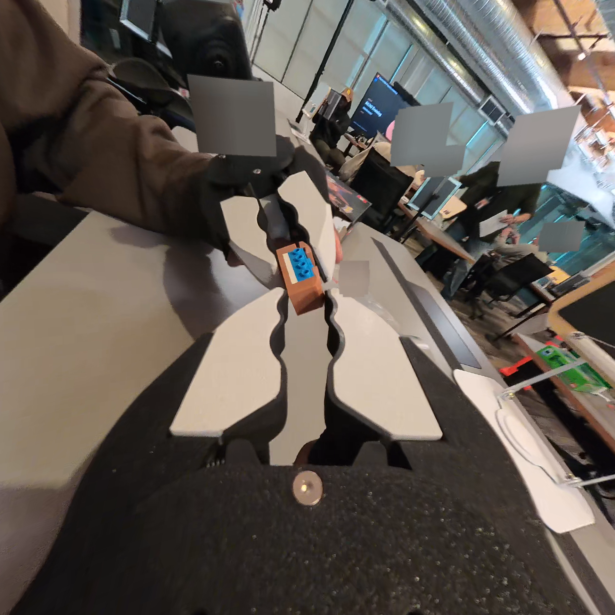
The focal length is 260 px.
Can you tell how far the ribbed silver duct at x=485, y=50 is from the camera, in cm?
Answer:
423.5
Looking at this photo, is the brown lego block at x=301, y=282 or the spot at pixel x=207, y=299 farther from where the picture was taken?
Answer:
spot at pixel x=207, y=299
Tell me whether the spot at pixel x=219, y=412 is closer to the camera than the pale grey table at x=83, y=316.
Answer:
Yes.
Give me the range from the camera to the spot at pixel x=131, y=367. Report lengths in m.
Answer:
0.198
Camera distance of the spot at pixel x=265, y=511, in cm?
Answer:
4.7
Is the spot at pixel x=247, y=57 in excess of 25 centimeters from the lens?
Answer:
No.
